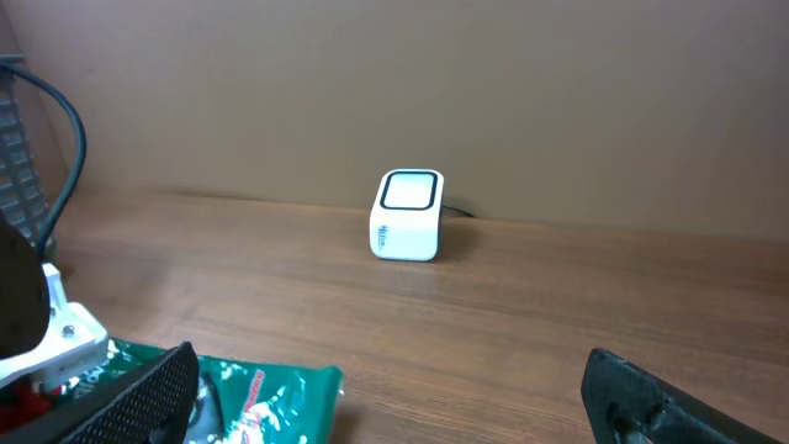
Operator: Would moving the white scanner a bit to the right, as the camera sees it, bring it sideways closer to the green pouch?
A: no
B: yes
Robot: A
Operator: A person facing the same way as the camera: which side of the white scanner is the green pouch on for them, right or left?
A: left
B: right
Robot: A
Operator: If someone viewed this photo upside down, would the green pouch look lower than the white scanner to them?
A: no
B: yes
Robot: A
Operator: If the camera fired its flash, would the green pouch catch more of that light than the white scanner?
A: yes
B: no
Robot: A
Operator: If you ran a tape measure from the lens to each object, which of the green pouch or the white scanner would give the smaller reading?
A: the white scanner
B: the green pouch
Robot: B
